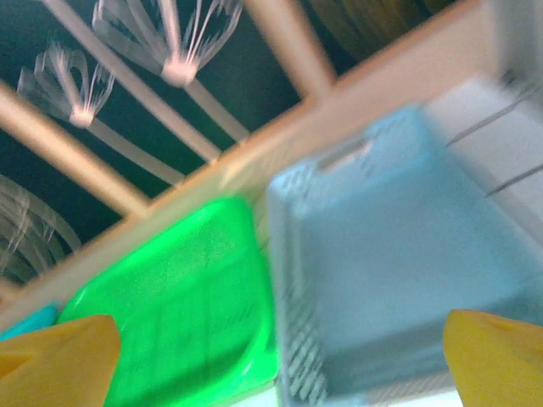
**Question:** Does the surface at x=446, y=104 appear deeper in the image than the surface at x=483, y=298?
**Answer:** Yes

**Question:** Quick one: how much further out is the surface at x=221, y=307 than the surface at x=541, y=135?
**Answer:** 10.2 cm

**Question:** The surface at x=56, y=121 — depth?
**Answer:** 44.8 cm

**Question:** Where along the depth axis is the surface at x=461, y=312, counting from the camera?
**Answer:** 8.6 cm

